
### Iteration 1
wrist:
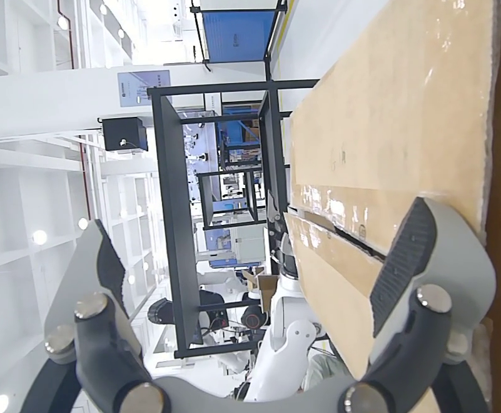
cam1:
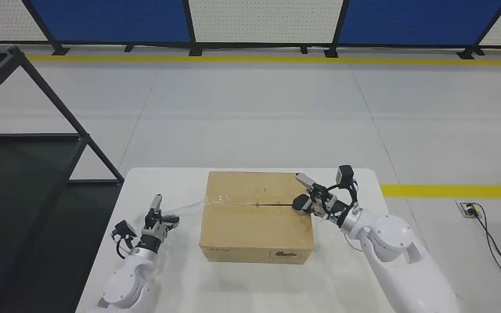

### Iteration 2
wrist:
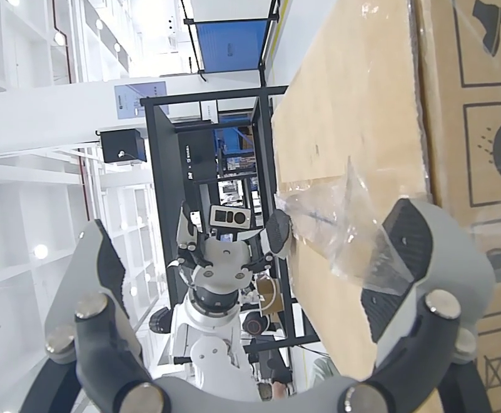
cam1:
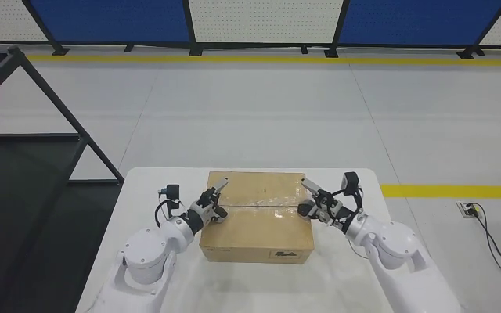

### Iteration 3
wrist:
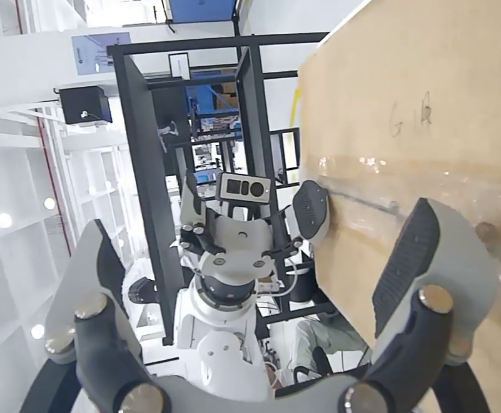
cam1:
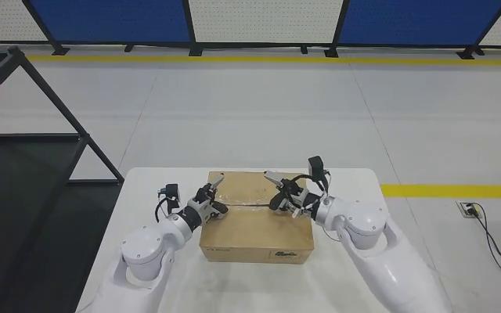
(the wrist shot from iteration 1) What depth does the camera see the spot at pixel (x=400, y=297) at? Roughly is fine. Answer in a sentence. The spot at pixel (x=400, y=297) sits about 3 inches away.
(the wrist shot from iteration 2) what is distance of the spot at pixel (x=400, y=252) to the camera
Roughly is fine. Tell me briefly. Looks like 3 inches.
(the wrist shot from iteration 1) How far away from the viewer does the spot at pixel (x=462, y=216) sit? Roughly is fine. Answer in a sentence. That's 3 inches.
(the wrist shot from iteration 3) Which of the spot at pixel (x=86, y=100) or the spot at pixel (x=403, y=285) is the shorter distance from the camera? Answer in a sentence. The spot at pixel (x=403, y=285) is closer to the camera.
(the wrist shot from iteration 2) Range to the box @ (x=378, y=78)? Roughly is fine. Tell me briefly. 4 inches from the camera.
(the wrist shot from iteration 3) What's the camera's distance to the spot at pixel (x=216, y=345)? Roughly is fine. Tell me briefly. About 14 inches from the camera.
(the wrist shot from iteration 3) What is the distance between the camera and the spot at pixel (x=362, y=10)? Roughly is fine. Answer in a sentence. I'd say 6 inches.
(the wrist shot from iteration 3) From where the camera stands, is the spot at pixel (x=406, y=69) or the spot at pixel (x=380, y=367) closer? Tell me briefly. The spot at pixel (x=380, y=367).
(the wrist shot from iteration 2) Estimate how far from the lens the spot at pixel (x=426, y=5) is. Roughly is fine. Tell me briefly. About 3 inches from the camera.
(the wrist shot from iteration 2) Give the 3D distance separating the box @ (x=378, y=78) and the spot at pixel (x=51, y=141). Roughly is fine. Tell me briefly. About 169 inches apart.
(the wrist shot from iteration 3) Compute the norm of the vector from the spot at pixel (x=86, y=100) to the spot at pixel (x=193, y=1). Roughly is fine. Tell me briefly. Looks like 67 inches.
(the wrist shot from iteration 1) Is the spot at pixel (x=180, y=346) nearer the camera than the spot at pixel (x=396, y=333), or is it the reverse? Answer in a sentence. I'd say the spot at pixel (x=396, y=333).
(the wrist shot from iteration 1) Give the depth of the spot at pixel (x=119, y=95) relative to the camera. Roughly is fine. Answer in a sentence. It's 141 inches away.
